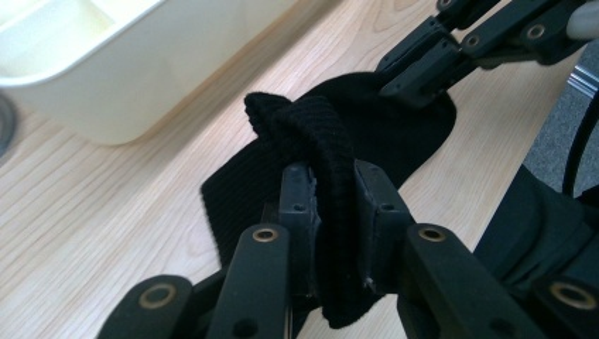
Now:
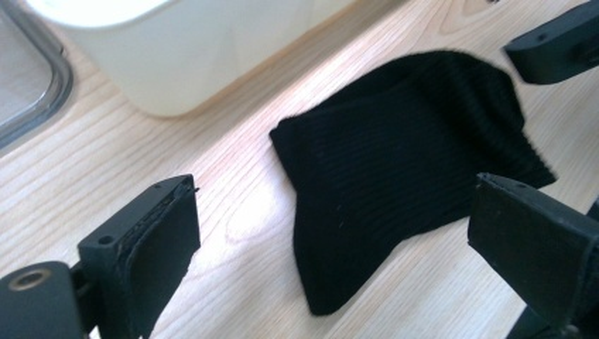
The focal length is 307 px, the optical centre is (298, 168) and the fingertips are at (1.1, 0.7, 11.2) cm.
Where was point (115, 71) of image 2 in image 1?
[57, 113]
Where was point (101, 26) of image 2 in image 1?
[37, 80]
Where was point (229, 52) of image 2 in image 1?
[168, 79]
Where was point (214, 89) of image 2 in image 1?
[160, 113]
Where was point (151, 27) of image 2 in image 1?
[84, 74]
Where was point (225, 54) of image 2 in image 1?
[164, 81]
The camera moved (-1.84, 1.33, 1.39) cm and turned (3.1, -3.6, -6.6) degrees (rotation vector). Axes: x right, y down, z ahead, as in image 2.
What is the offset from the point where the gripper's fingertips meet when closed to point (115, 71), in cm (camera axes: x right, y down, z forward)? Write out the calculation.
In image 1: (57, 113)
Lens distortion: small
With the camera's turn undone = (57, 113) rotated by (-3.1, 3.6, 6.6) degrees = (95, 107)
Shift in y = 107 - 71 = 36 px
Pixels from centre = 107 - 168 = -61 px
Depth = (focal length · move down - pixels from centre · move ahead) / shift = (307 · 1.33 - (-61) · 1.39) / 36 = (408.31 - (-84.79)) / 36 = 493.1 / 36 = 13.7 cm
Right of the camera ≈ -8.3 cm
Down from the camera ≈ -4.4 cm
From the fingertips = (right, down, depth) - fingertips = (-8.3, -4.4, 13.7) - (1.1, 0.7, 11.2) = (-9.4, -5.1, 2.5) cm
Between the fingers? no
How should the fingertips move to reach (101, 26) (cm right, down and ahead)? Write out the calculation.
In image 1: (37, 80)
Lens distortion: small
With the camera's turn undone = (37, 80) rotated by (-3.1, 3.6, 6.6) degrees = (82, 75)
Shift in y = 75 - 26 = 49 px
Pixels from centre = 75 - 168 = -93 px
Depth = (focal length · move down - pixels from centre · move ahead) / shift = (307 · 1.33 - (-93) · 1.39) / 49 = (408.31 - (-129.27)) / 49 = 537.58 / 49 = 11.0 cm
Right of the camera ≈ -7.2 cm
Down from the camera ≈ -5.2 cm
From the fingertips = (right, down, depth) - fingertips = (-7.2, -5.2, 11.0) - (1.1, 0.7, 11.2) = (-8.3, -5.9, -0.2) cm
Between the fingers? no
